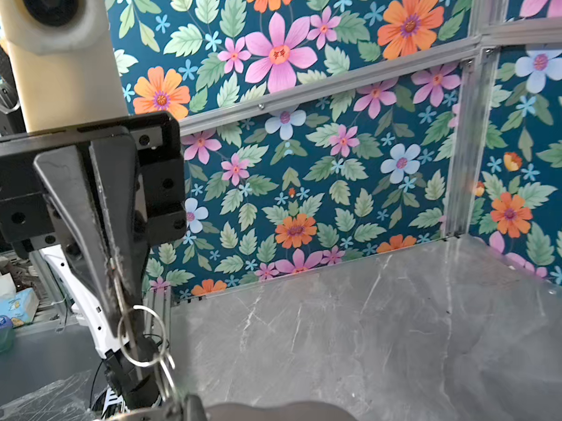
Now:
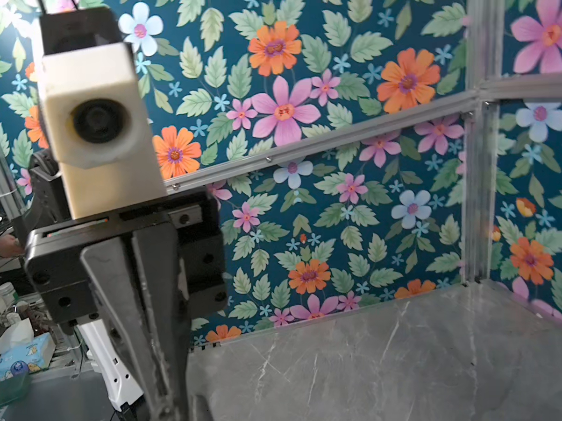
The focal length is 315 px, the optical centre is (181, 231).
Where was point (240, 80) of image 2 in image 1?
[234, 16]
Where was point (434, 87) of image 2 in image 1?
[436, 32]
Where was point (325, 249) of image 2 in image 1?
[313, 204]
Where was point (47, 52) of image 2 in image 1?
moved
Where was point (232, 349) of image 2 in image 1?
[218, 302]
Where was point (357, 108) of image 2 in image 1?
[355, 52]
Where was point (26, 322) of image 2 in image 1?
[7, 277]
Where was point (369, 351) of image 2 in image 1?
[351, 302]
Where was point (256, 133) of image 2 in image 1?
[249, 77]
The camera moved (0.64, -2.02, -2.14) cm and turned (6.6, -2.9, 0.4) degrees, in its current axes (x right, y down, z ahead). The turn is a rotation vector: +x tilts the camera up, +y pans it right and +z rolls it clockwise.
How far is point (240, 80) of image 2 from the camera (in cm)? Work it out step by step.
In image 1: (234, 16)
Lens distortion: small, but non-square pixels can throw off triangulation
Depth by eye ~ 66.2 cm
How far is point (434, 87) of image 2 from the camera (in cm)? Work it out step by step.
In image 1: (436, 32)
Lens distortion: small, but non-square pixels can throw off triangulation
Depth by eye ~ 65.2 cm
